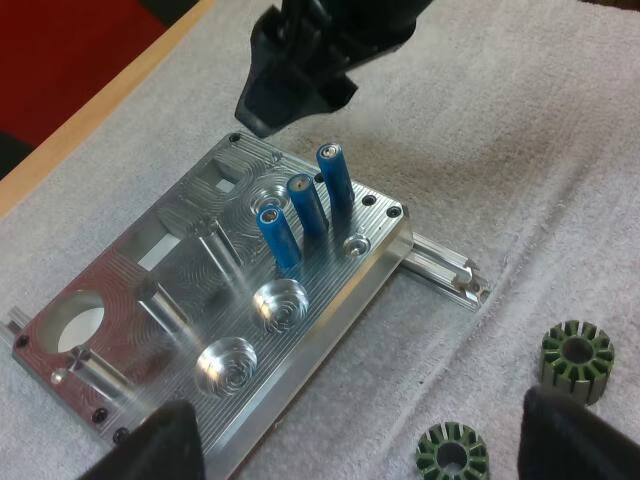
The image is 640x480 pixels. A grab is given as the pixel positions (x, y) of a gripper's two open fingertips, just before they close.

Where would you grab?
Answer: [[199, 268], [247, 239]]

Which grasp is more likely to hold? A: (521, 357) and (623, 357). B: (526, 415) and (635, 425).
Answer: A

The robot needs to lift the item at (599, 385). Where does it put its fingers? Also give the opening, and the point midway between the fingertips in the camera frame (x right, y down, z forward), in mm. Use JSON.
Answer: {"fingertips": [[521, 358], [626, 386]], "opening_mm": 62, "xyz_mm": [150, 76, 383]}

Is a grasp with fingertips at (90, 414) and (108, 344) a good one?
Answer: Yes

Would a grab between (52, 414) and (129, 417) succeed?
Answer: No

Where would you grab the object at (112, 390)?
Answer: [[80, 404], [125, 354]]

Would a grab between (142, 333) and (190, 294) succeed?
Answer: Yes

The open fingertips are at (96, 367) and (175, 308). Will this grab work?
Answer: No

